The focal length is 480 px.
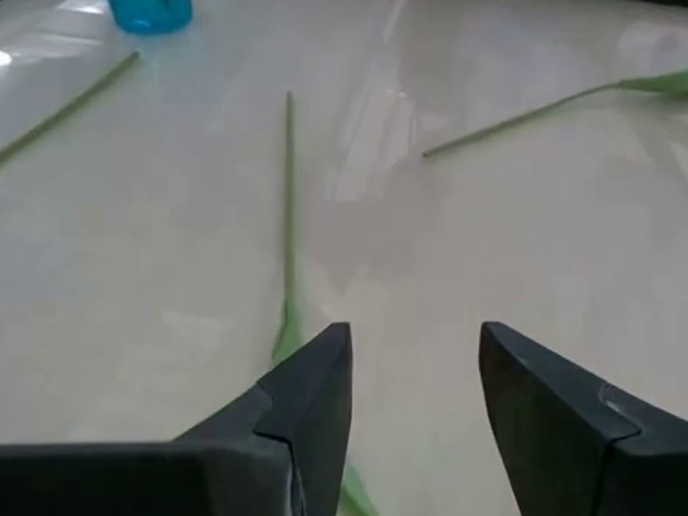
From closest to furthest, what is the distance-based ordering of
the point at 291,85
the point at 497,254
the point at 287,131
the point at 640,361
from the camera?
the point at 640,361 → the point at 497,254 → the point at 287,131 → the point at 291,85

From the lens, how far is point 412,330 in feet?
0.747

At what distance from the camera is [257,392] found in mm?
73

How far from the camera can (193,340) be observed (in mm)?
226

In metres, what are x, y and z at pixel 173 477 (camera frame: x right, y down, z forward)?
(-0.013, 0.017, 0.037)

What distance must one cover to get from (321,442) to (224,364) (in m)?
0.154

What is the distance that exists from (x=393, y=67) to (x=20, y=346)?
0.298 meters

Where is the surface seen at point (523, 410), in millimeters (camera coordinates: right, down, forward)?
(31, 26, 80)

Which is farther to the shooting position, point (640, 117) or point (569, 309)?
point (640, 117)

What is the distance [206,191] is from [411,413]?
171 mm

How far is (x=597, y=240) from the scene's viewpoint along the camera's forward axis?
26.1 cm

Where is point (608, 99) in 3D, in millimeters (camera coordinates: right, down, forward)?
(195, -117, 344)

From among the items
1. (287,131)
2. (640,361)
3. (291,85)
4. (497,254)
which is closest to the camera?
(640,361)

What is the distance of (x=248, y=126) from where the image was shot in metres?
0.323

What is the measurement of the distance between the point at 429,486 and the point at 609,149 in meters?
0.248

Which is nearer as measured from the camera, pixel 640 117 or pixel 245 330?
pixel 245 330

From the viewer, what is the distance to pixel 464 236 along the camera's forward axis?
0.264 m

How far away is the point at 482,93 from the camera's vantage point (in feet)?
1.139

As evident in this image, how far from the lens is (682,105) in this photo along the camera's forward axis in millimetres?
340

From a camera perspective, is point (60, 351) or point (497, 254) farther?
point (497, 254)

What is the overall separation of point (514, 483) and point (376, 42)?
1.226 ft

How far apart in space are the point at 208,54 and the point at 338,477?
36.5 cm

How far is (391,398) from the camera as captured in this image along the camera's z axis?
0.207m
